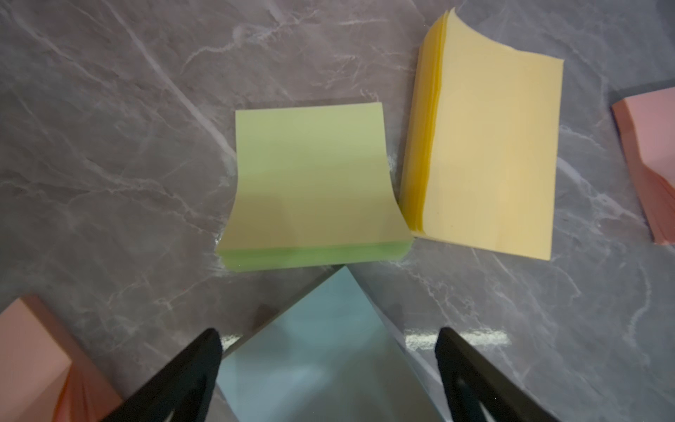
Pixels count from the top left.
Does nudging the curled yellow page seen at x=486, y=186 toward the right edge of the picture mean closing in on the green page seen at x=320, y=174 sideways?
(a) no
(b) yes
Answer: (a)
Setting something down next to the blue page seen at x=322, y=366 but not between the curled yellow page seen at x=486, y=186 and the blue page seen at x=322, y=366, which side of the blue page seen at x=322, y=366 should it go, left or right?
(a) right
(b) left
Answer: (b)
